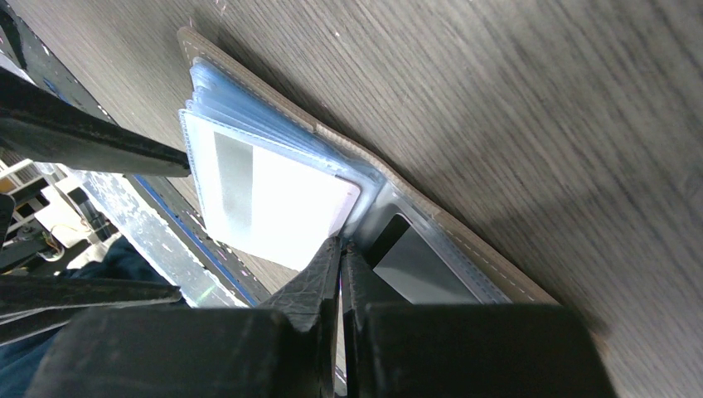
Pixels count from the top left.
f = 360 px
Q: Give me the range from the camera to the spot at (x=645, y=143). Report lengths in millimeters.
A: 61
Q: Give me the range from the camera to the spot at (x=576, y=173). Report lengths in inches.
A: 2.8
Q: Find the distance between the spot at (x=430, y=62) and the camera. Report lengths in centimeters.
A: 7.7
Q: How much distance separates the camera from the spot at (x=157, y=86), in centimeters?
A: 17.7
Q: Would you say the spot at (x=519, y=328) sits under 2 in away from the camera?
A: yes
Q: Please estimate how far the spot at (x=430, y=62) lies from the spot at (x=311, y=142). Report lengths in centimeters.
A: 4.4
